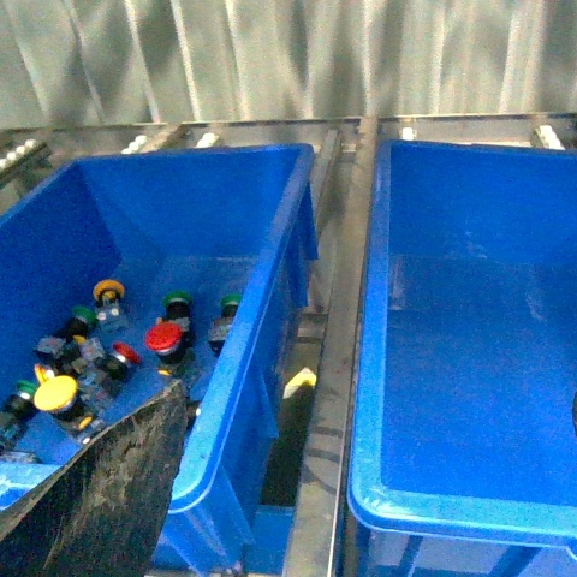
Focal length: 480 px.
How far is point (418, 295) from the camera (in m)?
0.650
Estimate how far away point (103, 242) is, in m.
0.692
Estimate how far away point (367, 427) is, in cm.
29.0
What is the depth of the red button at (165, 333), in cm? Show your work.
True span ≈ 3.9 cm
Edge pixels: (151, 348), (176, 323)
Span in pixels = √((176 - 151)² + (348 - 323)²) = 35 px
Distance = focal length · true span / span in pixels = 480 · 3.9 / 35 = 53.5 cm
